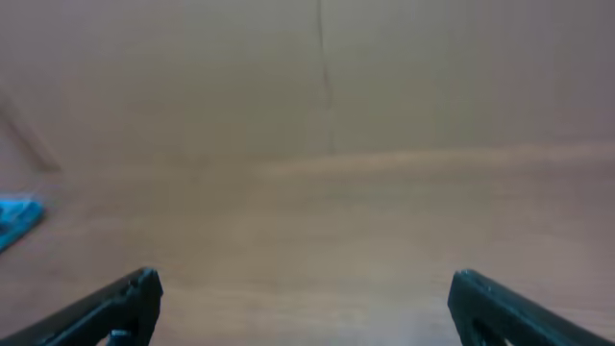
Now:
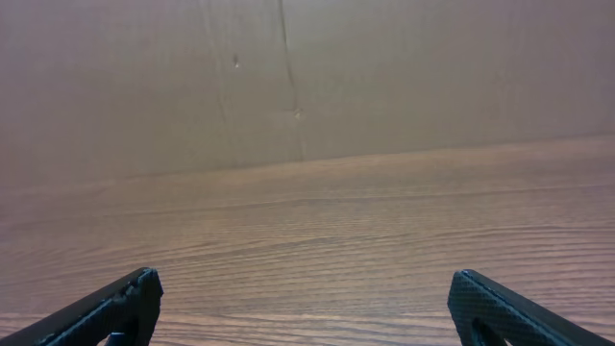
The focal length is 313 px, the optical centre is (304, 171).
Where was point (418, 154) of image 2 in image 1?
[440, 151]
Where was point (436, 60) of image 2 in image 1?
[464, 65]
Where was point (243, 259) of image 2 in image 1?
[284, 244]
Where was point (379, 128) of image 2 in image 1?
[404, 125]
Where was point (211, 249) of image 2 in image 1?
[257, 233]
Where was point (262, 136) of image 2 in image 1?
[296, 128]
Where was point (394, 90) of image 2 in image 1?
[421, 92]
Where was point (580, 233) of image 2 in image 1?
[575, 240]
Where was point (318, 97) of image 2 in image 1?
[350, 95]
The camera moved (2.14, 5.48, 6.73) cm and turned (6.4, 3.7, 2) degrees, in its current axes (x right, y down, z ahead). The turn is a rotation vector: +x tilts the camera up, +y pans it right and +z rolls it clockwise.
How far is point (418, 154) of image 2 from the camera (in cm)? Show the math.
Same point in image 1: (440, 151)
Lens distortion: small
Without the rotation = (440, 151) rotated by (-6.4, -3.7, -2) degrees = (416, 182)
Shift in y = 182 - 154 = 28 px
Pixels from centre = 182 - 171 = 11 px
Depth = (focal length · move down - pixels from centre · move ahead) / shift = (313 · 5.48 - 11 · 6.73) / 28 = (1715.24 - 74.03) / 28 = 1641.21 / 28 = 58.6 cm
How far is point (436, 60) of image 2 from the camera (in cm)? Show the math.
Same point in image 1: (464, 65)
Lens distortion: small
Without the rotation = (464, 65) rotated by (-6.4, -3.7, -2) degrees = (432, 100)
Shift in y = 100 - 60 = 40 px
Pixels from centre = 100 - 171 = -71 px
Depth = (focal length · move down - pixels from centre · move ahead) / shift = (313 · 5.48 - (-71) · 6.73) / 40 = (1715.24 - (-477.83)) / 40 = 2193.07 / 40 = 54.8 cm
